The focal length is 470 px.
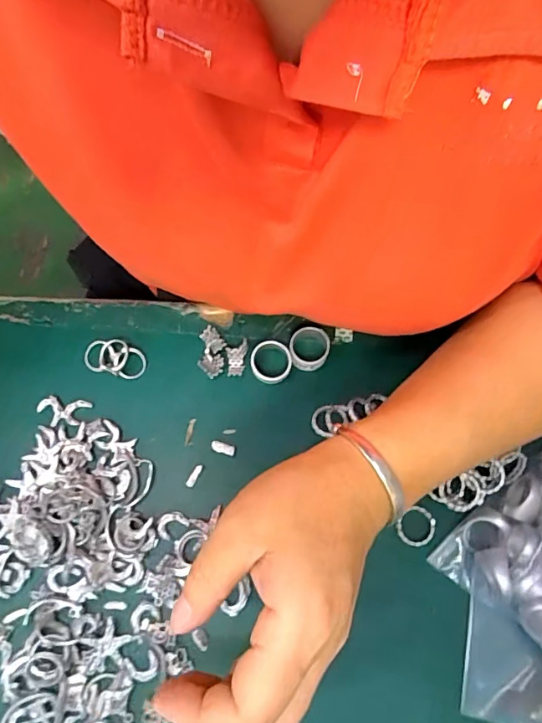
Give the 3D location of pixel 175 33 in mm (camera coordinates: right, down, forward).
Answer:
(-31, -105, 152)

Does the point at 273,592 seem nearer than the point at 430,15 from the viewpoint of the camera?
No

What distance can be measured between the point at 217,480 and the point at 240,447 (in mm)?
26

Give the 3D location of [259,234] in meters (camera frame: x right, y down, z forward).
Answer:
(-0.006, -0.062, 0.234)

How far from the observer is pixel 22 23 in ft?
0.547

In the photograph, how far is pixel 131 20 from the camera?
14.8 cm

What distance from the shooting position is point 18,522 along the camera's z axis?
295 millimetres

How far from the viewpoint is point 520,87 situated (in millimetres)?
149

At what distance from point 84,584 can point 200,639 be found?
3.07 inches

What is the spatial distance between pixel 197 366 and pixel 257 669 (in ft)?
0.659

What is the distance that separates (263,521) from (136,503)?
145 mm

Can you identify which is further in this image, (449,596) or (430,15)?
(449,596)

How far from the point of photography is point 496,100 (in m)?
0.154

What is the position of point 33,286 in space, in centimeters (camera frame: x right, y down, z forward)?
(-57.7, -18.1, 114.8)

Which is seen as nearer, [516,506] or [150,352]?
[516,506]

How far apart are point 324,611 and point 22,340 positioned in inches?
11.23

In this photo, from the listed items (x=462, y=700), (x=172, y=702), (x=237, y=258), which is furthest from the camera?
(x=462, y=700)

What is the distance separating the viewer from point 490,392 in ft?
0.746

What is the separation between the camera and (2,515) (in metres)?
0.300

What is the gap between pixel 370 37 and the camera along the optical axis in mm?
140

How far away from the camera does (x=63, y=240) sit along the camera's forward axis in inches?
47.49

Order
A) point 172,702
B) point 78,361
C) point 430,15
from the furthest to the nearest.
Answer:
point 78,361 → point 172,702 → point 430,15

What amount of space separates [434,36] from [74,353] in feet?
0.949
